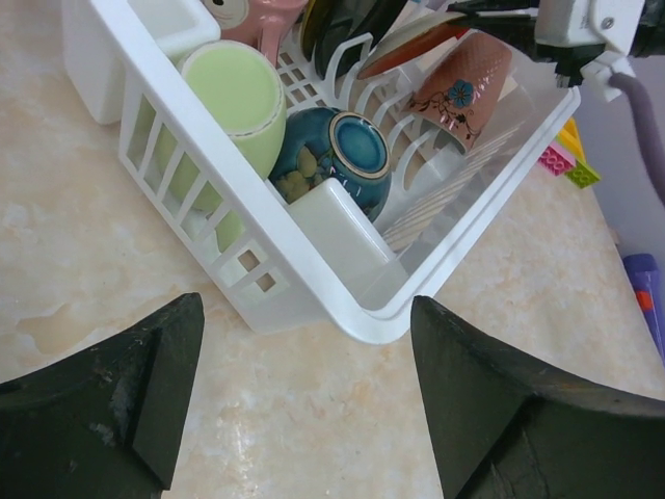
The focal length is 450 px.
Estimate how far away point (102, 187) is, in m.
0.322
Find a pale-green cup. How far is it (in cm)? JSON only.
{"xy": [233, 80], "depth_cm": 23.7}
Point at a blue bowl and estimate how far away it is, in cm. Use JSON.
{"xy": [334, 146], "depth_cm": 34.2}
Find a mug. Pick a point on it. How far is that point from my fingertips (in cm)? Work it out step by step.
Where the fingertips would meet: at (303, 308), depth ≈ 14.9 cm
Mug: at (453, 101), depth ≈ 42.7 cm
Forward = object depth − fingertip depth = 42.7 − 14.9 = 27.8 cm
Right of the fingertips ≈ 14.3 cm
Down from the fingertips ≈ -16.1 cm
Total distance = √(forward² + right² + down²) = √(27.8² + 14.3² + (-16.1)²) = 35.2 cm
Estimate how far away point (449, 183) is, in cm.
40.0
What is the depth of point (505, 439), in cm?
7.8
